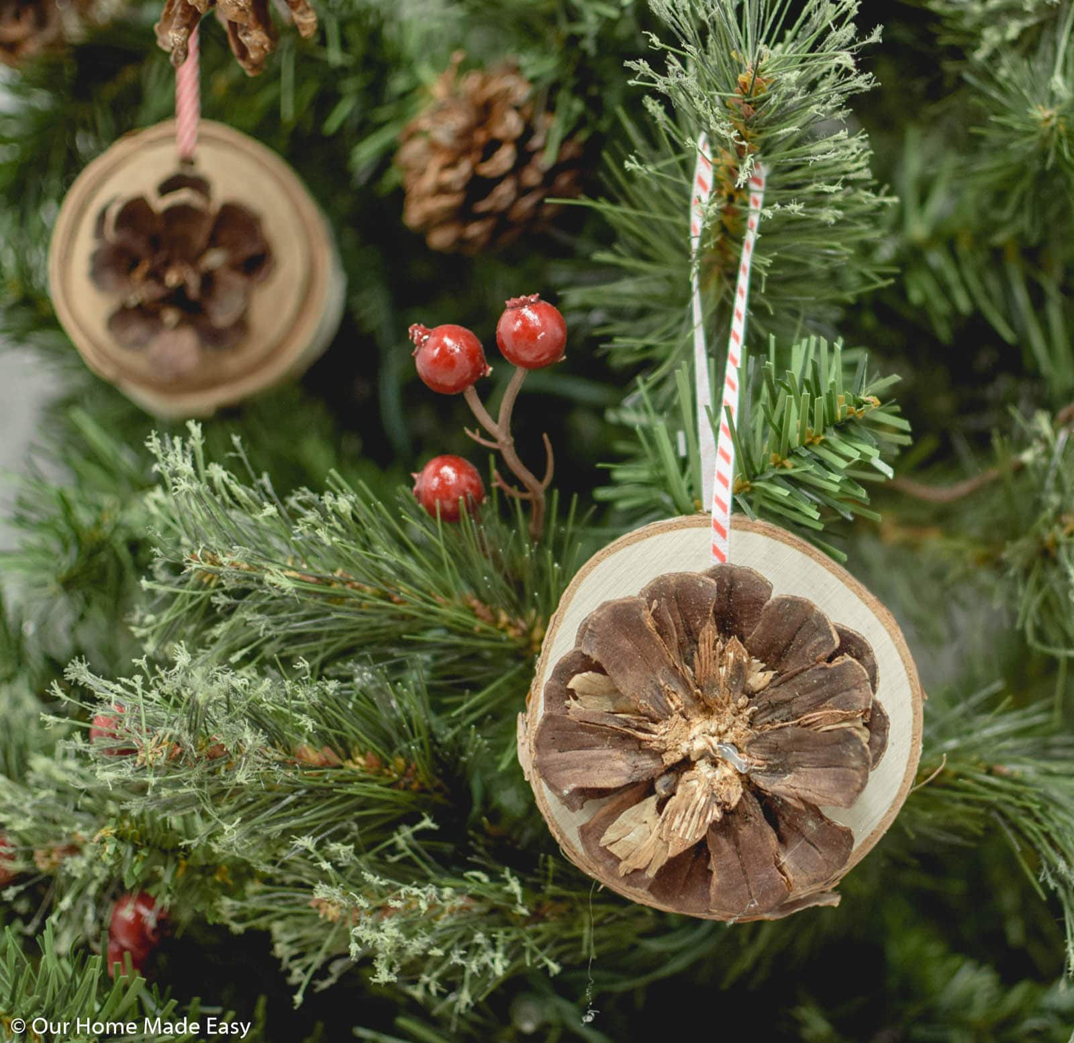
gripper opening for the birch wood slice at (x=783, y=579):
76 mm
the ribbon loop at (x=735, y=353) overall length:
85 mm
the ribbon loop at (x=735, y=353) camera range:
294 mm
the birch wood slice at (x=783, y=579) camera distance:
291 mm
the artificial pine branch at (x=343, y=573) z distance from camera:
303 mm
